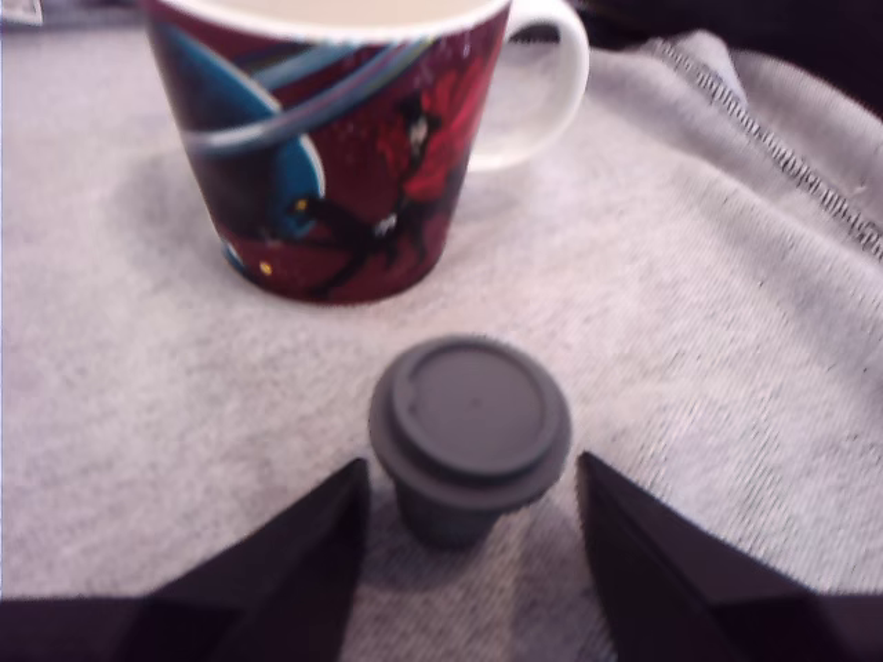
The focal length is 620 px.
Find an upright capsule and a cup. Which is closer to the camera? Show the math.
Upright capsule: pixel (471, 428), depth: about 10.2 cm
Cup: pixel (340, 152), depth: about 13.2 cm
Depths: 10.2 < 13.2
Closer to the camera: upright capsule
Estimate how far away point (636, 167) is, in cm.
23.0
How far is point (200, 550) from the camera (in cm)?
12.3
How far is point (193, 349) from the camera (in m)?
0.155
